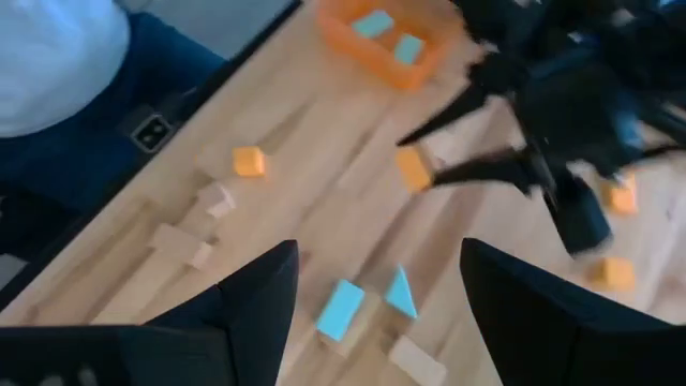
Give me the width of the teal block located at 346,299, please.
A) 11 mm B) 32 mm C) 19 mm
B
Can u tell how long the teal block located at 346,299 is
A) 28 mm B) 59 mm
B
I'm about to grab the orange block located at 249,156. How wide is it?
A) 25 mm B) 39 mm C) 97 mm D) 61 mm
B
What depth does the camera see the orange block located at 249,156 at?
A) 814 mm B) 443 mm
B
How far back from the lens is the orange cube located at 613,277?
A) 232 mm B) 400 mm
B
